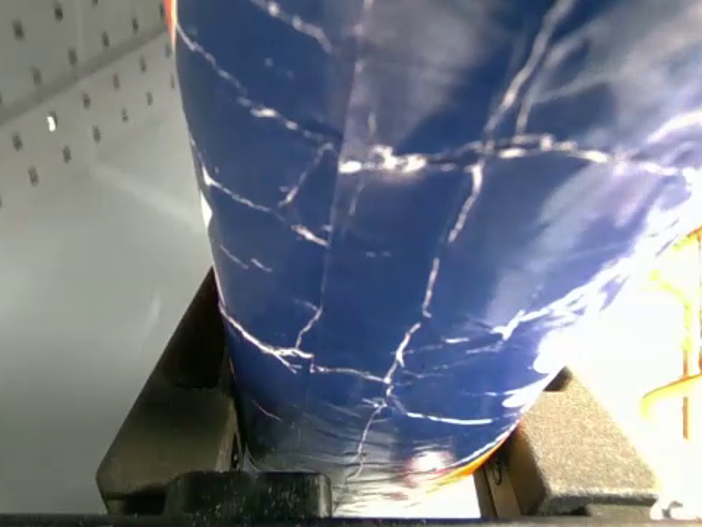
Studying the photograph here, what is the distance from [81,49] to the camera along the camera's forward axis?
251mm

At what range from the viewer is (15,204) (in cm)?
24.4

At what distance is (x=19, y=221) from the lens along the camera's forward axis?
0.238 m

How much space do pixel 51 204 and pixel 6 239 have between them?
30 mm

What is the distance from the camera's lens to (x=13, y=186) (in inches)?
9.64

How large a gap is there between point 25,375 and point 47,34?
168 mm

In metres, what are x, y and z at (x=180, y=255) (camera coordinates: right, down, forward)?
(-0.091, -0.004, 0.248)

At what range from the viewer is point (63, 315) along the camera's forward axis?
211 mm

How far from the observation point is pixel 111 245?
0.241 metres

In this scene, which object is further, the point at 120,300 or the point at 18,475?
the point at 120,300

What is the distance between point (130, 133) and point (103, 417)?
197 mm

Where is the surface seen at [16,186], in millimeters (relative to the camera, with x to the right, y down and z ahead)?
(-183, -42, 246)

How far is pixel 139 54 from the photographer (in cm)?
29.5

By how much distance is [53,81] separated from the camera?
0.244m

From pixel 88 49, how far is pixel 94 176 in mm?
70

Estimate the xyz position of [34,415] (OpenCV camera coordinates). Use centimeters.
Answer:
(-12.9, 6.2, 18.1)

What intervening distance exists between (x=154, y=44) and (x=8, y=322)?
0.199 metres

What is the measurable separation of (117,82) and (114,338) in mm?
170

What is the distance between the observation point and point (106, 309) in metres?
0.218
